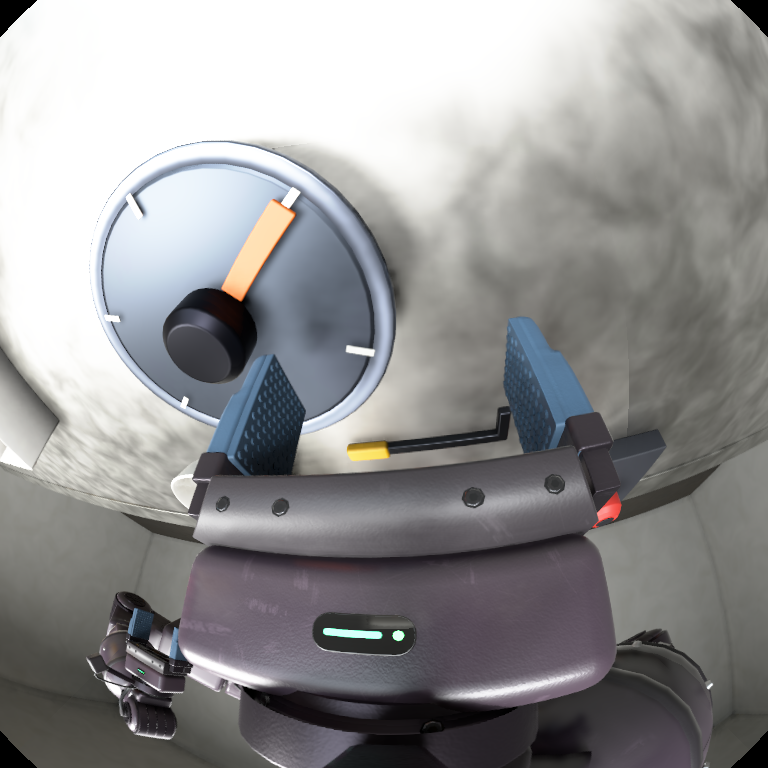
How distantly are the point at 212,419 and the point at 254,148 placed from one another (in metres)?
0.178

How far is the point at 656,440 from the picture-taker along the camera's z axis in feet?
0.769

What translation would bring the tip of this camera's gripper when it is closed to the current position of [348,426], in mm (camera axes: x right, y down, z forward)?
(-32, 39, 109)

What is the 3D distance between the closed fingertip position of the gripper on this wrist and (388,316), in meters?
0.026

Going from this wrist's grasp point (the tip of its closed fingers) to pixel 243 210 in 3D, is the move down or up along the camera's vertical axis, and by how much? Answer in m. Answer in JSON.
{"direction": "up", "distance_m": 0.064}

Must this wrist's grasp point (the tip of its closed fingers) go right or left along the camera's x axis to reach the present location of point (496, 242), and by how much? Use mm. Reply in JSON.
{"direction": "right", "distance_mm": 51}

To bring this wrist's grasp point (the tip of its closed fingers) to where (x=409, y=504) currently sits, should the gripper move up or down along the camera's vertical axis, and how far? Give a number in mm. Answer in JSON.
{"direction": "down", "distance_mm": 31}

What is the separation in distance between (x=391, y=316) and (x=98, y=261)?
0.166m

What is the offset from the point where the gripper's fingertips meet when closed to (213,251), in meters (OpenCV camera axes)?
(-0.080, -0.053, -0.015)

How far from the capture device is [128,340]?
0.494 ft

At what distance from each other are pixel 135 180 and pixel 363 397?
16.6cm

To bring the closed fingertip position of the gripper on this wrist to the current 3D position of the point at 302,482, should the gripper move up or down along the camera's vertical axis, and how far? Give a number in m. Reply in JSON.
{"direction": "down", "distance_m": 0.029}

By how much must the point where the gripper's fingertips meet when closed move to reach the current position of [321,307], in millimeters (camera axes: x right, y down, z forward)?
(-33, -29, 7)

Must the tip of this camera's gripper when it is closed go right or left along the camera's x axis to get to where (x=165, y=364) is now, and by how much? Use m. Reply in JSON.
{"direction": "left", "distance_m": 0.143}

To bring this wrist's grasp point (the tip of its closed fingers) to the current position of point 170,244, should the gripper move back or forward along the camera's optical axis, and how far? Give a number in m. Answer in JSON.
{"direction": "back", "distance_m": 0.020}

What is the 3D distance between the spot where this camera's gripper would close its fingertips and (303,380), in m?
0.064

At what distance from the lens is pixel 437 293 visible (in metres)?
0.159

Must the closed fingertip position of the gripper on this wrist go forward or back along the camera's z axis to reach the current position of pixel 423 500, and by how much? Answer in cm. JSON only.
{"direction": "back", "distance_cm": 7.0}

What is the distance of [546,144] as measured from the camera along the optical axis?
3.85 inches

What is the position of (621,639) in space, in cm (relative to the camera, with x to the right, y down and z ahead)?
(242.3, 260.7, 172.9)
